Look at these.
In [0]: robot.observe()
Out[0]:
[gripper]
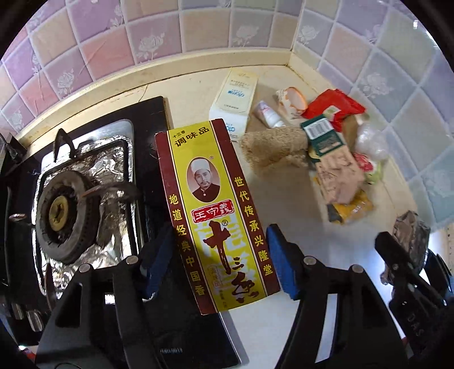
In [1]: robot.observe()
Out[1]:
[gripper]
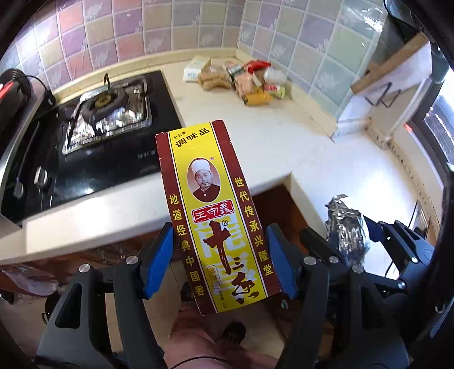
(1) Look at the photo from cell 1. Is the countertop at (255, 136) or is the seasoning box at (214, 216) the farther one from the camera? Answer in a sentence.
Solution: The countertop, it's more distant.
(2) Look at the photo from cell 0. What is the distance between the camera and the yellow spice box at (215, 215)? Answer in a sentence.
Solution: That's 4.6 in.
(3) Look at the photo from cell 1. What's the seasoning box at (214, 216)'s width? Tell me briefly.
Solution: Something like 2.2 in.
